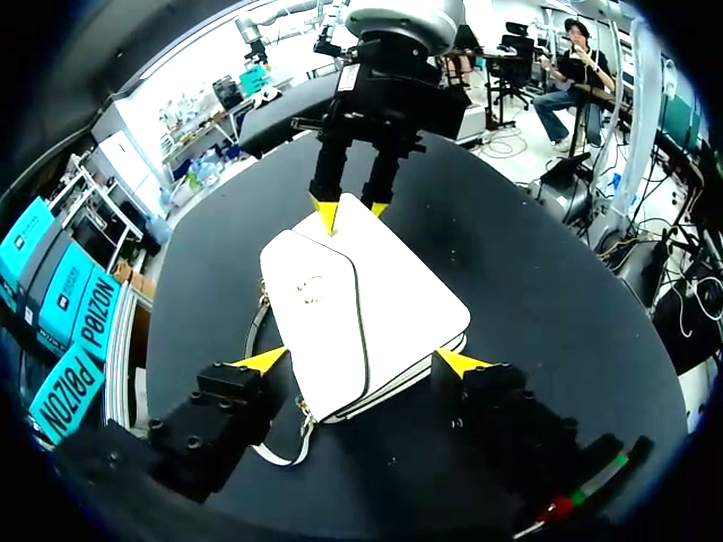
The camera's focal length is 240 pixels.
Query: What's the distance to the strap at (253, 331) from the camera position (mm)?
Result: 268 mm
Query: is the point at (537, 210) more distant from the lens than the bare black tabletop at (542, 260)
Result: yes
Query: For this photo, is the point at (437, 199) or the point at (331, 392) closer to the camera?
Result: the point at (331, 392)
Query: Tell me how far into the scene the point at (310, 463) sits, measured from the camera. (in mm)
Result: 165 mm
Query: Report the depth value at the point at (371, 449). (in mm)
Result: 163 mm
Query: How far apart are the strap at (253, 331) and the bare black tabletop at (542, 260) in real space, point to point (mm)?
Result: 351 mm
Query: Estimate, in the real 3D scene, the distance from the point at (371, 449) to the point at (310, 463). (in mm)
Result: 62 mm
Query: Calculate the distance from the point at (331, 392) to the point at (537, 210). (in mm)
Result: 316 mm
